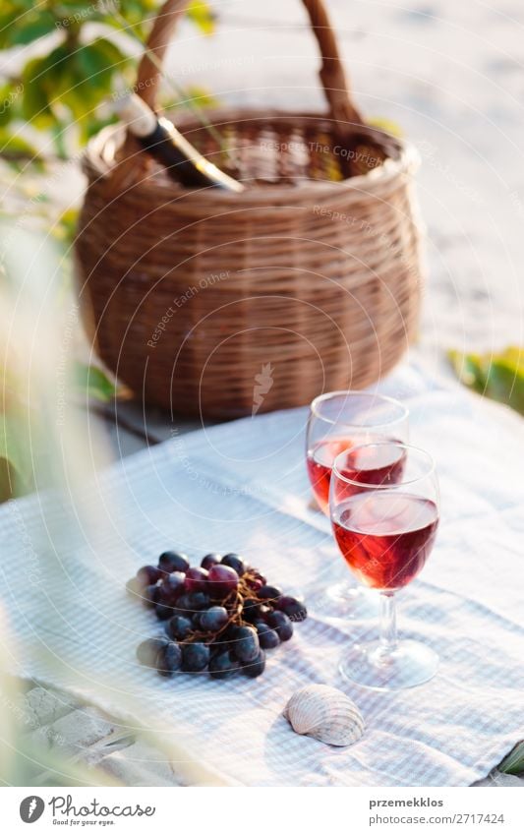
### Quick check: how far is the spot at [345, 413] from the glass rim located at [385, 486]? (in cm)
18.3 cm.

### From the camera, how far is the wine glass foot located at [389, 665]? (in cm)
103.1 cm.

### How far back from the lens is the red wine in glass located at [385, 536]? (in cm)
98.4 cm.

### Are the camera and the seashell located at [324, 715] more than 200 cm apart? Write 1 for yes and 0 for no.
0

